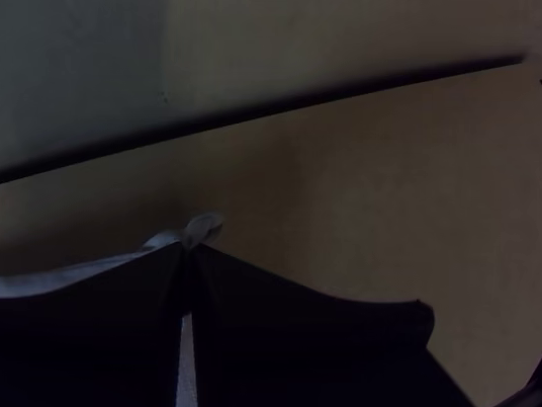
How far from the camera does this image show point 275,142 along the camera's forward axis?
17.3 cm

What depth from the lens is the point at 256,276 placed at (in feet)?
0.23

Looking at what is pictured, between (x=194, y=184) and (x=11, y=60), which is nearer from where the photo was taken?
(x=11, y=60)

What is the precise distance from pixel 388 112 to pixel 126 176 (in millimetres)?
145

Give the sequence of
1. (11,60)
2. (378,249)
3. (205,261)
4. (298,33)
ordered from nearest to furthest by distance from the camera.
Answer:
(205,261) → (11,60) → (298,33) → (378,249)

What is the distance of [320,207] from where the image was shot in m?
0.17

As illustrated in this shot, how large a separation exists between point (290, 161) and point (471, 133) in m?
0.12

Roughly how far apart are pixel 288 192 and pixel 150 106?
8.1cm

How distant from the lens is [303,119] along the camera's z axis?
0.583ft

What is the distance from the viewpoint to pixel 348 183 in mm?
171

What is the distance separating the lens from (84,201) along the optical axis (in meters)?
0.16

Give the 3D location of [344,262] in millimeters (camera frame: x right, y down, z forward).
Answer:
(35, 28, 161)

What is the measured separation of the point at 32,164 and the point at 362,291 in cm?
19.1

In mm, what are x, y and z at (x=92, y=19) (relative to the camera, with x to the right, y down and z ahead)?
(-62, -66, 100)

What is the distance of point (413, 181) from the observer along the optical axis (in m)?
0.17

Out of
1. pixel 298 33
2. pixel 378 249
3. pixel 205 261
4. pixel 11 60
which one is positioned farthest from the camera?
pixel 378 249

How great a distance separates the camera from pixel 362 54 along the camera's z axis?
171 millimetres

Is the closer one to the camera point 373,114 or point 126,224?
point 126,224

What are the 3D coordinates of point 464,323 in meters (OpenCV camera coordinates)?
(0.107, 0.066, 0.159)

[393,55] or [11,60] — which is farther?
[393,55]

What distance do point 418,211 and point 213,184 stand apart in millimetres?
106

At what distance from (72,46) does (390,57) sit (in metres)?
0.17

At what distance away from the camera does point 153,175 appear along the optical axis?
6.45 inches
